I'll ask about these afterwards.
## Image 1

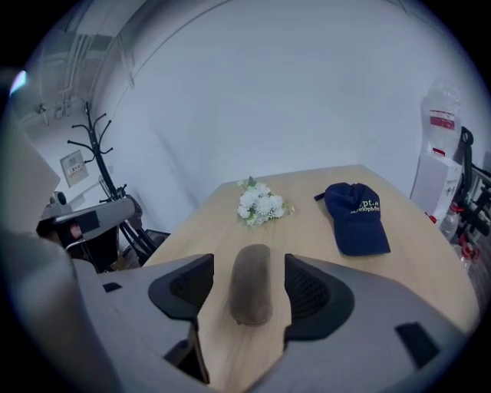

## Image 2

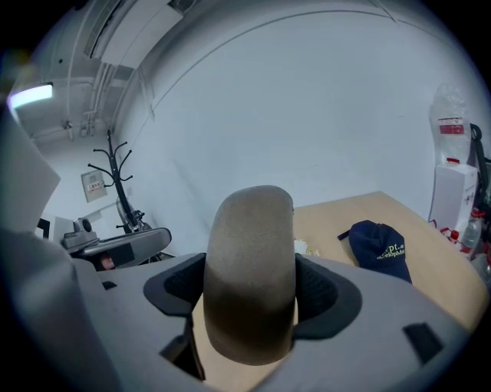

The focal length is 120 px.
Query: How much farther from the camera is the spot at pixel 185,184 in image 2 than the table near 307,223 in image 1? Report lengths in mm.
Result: 834 mm
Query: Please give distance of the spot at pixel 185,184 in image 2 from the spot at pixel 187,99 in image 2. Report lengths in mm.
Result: 869 mm
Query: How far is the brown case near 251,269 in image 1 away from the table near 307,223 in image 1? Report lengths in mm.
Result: 216 mm
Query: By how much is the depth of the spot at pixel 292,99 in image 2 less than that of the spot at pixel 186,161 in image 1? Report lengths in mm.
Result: 435 mm
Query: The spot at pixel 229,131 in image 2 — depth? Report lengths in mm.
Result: 802 mm
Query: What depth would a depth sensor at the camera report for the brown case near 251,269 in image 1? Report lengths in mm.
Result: 259 mm
